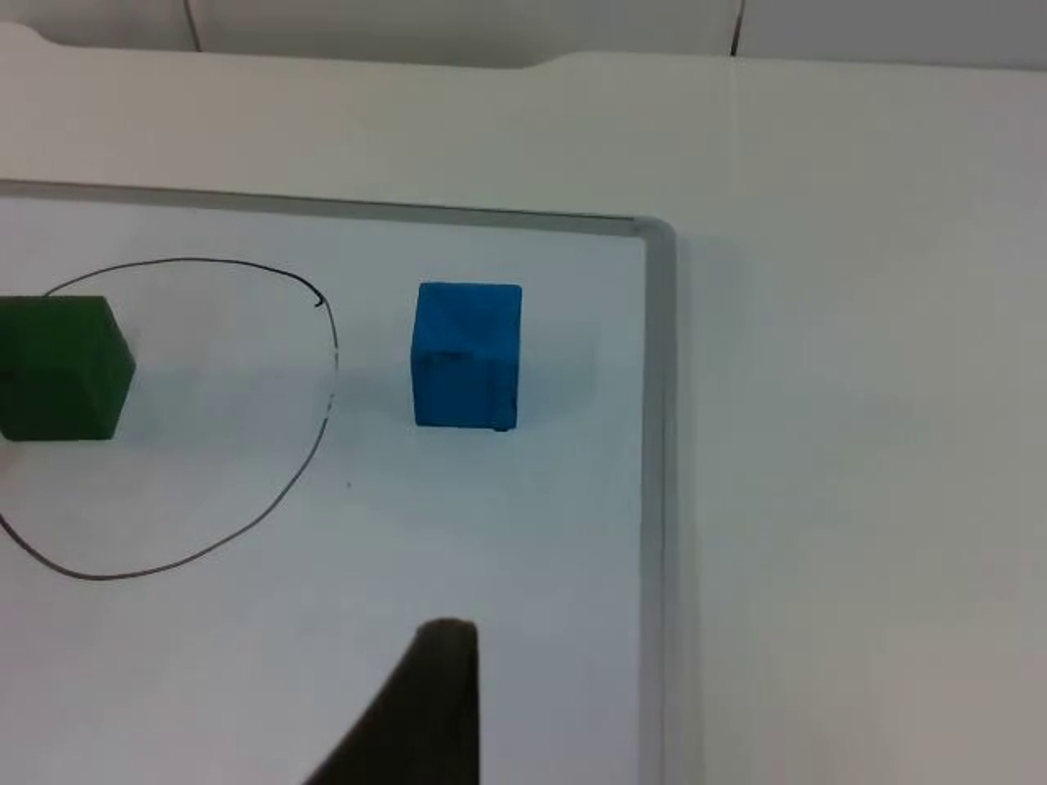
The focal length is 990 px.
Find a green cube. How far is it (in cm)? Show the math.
Location: (62, 368)
Opposite edges: (67, 296), (67, 440)
Size in pixels = 440 - 296 = 144 px
True size: about 6.7 cm
Distance = focal length * true size / size in pixels = 990 * 6.7 / 144 = 46.1 cm
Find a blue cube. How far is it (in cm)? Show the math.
Location: (470, 355)
Opposite edges: (462, 427), (468, 284)
Size in pixels = sqrt((468 - 462)^2 + (427 - 284)^2) = 143 px
True size: about 6.9 cm
Distance = focal length * true size / size in pixels = 990 * 6.9 / 143 = 47.8 cm
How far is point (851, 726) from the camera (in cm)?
38.7
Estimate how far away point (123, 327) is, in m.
0.53
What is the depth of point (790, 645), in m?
0.41
